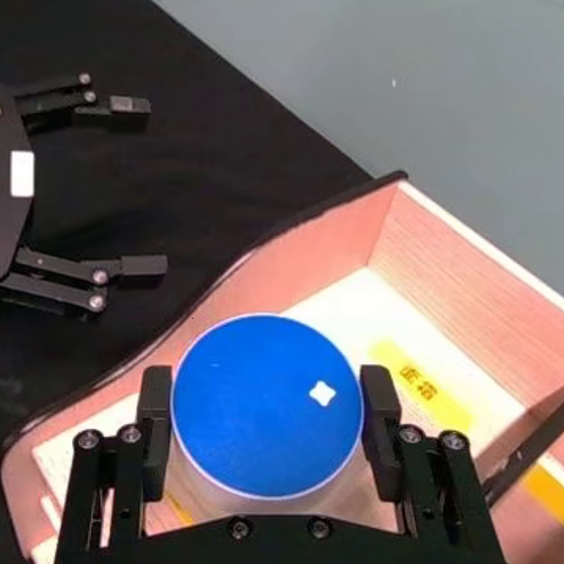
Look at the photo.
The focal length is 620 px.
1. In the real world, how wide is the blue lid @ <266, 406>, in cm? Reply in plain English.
Side to side, the width of the blue lid @ <266, 406> is about 5 cm.
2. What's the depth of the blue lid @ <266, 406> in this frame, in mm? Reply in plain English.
The z-distance from the camera to the blue lid @ <266, 406> is 151 mm.
